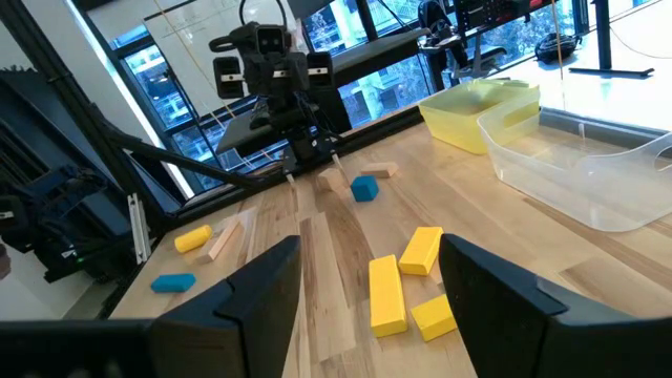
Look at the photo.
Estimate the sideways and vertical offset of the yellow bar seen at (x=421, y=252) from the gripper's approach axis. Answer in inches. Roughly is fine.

It's 3 in right and 5 in down in the gripper's frame.

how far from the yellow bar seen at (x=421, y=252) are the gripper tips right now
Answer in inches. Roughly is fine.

Distance is 10 in.

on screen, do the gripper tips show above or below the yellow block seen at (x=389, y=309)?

In the picture, the gripper tips are above the yellow block seen at (x=389, y=309).

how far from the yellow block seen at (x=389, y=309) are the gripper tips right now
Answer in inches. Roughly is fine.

Distance is 8 in.

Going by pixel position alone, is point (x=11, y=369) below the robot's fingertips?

Yes.

